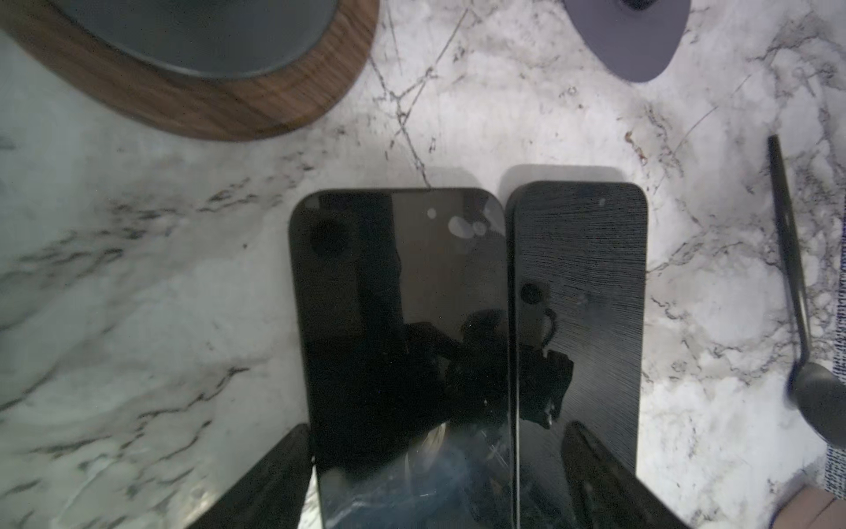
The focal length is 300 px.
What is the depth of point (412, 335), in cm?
9.8
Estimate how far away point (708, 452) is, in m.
0.184
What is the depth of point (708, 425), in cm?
18.1
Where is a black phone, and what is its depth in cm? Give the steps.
Pixel: (401, 256)
Edge pixels: (304, 364), (508, 354)
Size in the image = √((508 − 304)² + (364 − 354)²) = 204 px
True size ≈ 7.1 cm
Distance = focal length × true size ÷ size in the image = 300 × 7.1 ÷ 204 = 10.4 cm
